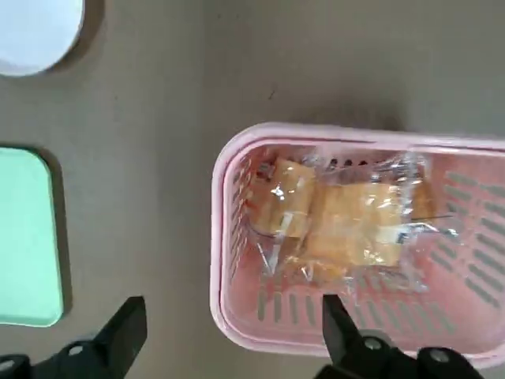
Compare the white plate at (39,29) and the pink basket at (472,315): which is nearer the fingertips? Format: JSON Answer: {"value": "pink basket"}
